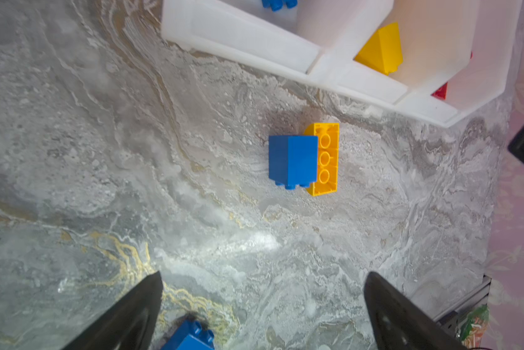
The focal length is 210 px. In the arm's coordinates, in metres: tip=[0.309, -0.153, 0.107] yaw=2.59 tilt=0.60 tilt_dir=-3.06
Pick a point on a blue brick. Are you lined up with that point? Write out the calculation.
Blue brick: pixel (191, 341)
Spot straight below the gripper: (208, 214)
Offset right in the picture: about -0.021 m
Offset up in the picture: about -0.090 m
Picture right, in the arm's axes = (cos(yaw), sin(yaw)) = (cos(2.59), sin(2.59)) = (-0.852, 0.524)
Picture up, in the arm's axes = (-sin(yaw), cos(yaw)) = (-0.524, -0.852)
Move = offset right * picture right + offset up * picture up = -0.021 * (-0.852, 0.524) + (-0.090) * (-0.524, -0.852) = (0.065, 0.066) m
Goal = tip + move = (0.309, -0.153) + (0.065, 0.066) = (0.374, -0.087) m
Distance to move = sqrt(0.065^2 + 0.066^2) = 0.093 m
Lined up (within 0.02 m)? 0.093 >= 0.02, so no
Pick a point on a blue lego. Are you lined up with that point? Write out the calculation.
Blue lego: pixel (293, 150)
Spot straight below the gripper: (208, 214)
Offset right in the picture: about 0.063 m
Offset up in the picture: about 0.050 m
Picture right, in the arm's axes = (cos(yaw), sin(yaw)) = (cos(2.59), sin(2.59)) = (-0.852, 0.524)
Picture up, in the arm's axes = (-sin(yaw), cos(yaw)) = (-0.524, -0.852)
Move = offset right * picture right + offset up * picture up = 0.063 * (-0.852, 0.524) + 0.050 * (-0.524, -0.852) = (-0.080, -0.010) m
Goal = tip + move = (0.309, -0.153) + (-0.080, -0.010) = (0.229, -0.163) m
Distance to move = sqrt((-0.080)^2 + (-0.010)^2) = 0.081 m
Lined up (within 0.02 m)? 0.081 >= 0.02, so no
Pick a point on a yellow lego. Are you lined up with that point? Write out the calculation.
Yellow lego: pixel (327, 131)
Spot straight below the gripper: (208, 214)
Offset right in the picture: about 0.114 m
Offset up in the picture: about 0.064 m
Picture right, in the arm's axes = (cos(yaw), sin(yaw)) = (cos(2.59), sin(2.59)) = (-0.852, 0.524)
Picture up, in the arm's axes = (-sin(yaw), cos(yaw)) = (-0.524, -0.852)
Move = offset right * picture right + offset up * picture up = 0.114 * (-0.852, 0.524) + 0.064 * (-0.524, -0.852) = (-0.131, 0.005) m
Goal = tip + move = (0.309, -0.153) + (-0.131, 0.005) = (0.178, -0.148) m
Distance to move = sqrt((-0.131)^2 + 0.005^2) = 0.131 m
Lined up (within 0.02 m)? 0.131 >= 0.02, so no
